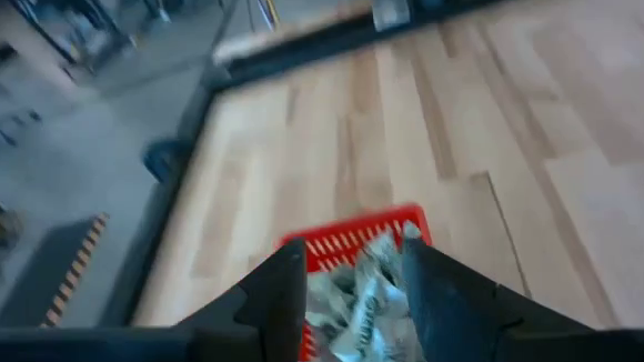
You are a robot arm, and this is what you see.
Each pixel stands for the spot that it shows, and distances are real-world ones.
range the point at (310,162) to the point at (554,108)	0.8 ft
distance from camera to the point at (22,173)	9.4 ft
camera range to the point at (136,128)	8.8 ft
